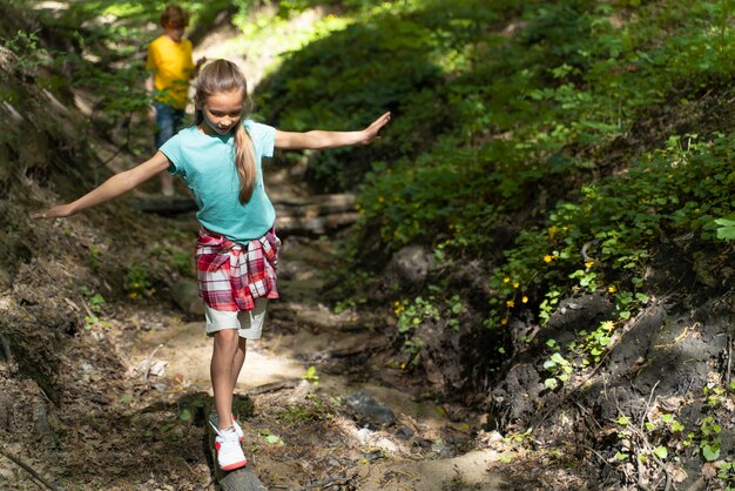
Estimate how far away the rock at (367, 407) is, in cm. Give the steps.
Edge pixels: (347, 396), (390, 425)
Actual span ≈ 36.7 cm
Apparent span = sqrt((390 - 347)^2 + (425 - 396)^2) = 52 px
Focal length ≈ 660 px
Distance from the camera = focal length * actual span / apparent span = 660 * 36.7 / 52 = 465.8 cm
